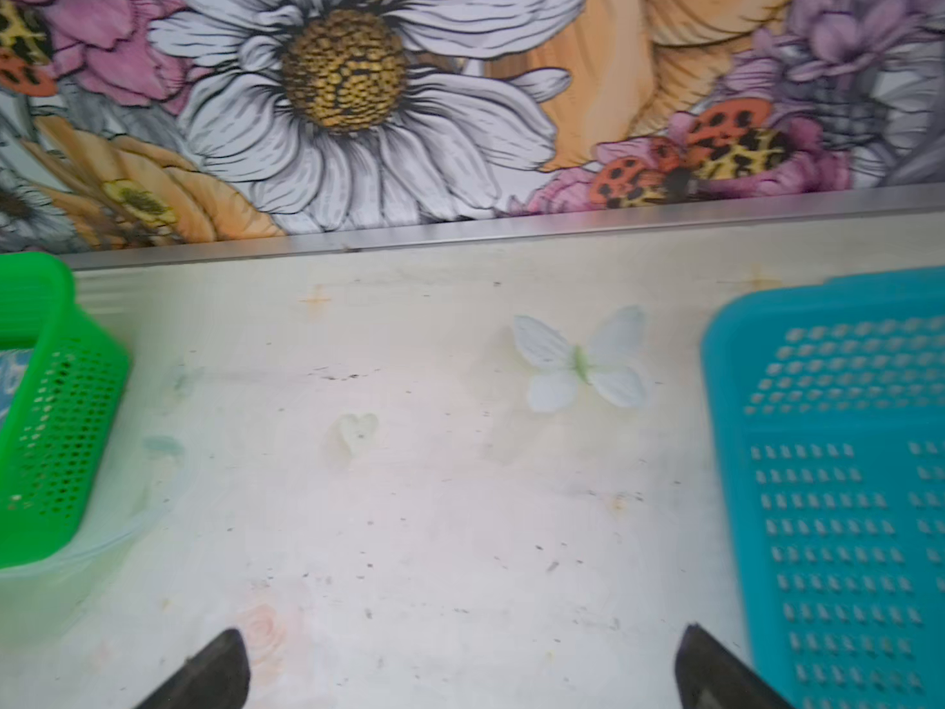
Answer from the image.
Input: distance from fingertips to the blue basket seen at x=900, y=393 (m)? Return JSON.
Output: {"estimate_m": 0.315}
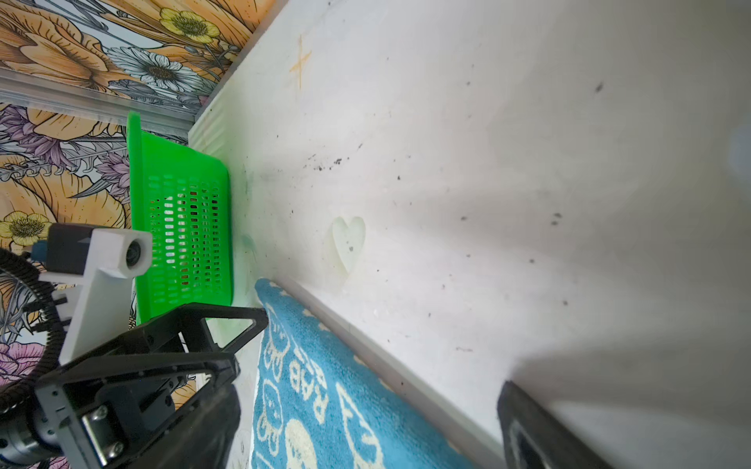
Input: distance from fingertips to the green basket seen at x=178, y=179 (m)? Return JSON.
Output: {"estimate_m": 0.316}
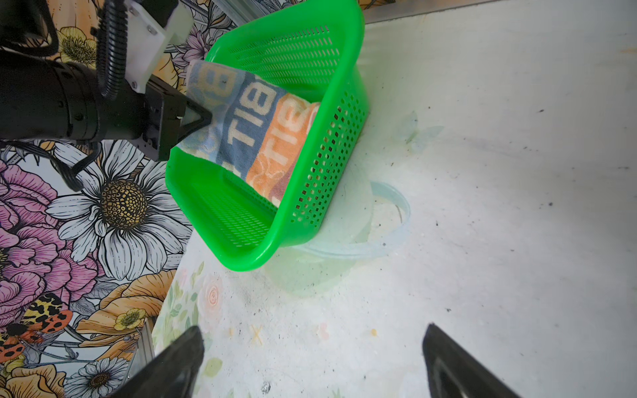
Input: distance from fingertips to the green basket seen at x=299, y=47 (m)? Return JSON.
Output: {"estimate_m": 0.301}
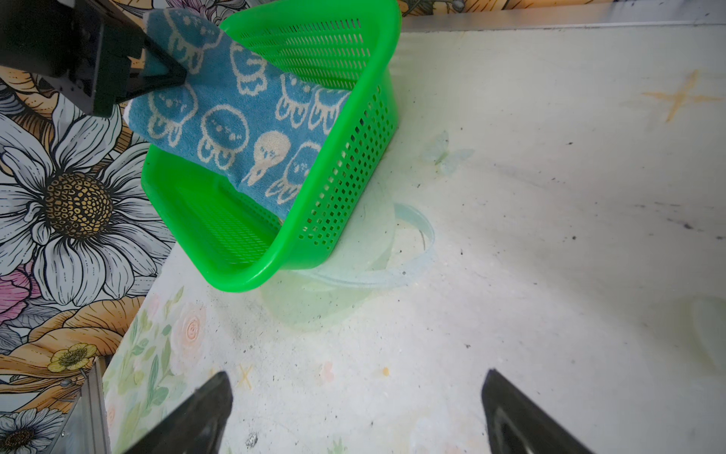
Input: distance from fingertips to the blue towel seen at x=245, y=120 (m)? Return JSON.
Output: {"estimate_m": 0.282}
